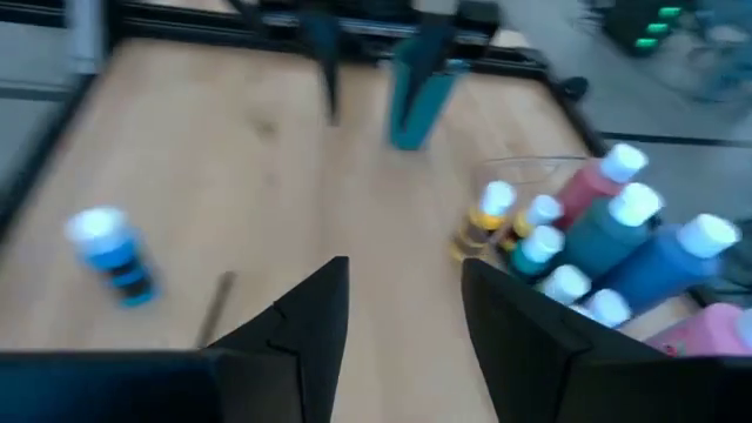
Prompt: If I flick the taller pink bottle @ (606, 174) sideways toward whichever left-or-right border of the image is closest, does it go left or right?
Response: right

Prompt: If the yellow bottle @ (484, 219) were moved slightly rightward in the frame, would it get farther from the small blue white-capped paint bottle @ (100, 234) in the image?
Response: yes

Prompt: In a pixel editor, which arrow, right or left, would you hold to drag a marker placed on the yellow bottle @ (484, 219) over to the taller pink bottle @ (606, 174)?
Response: right

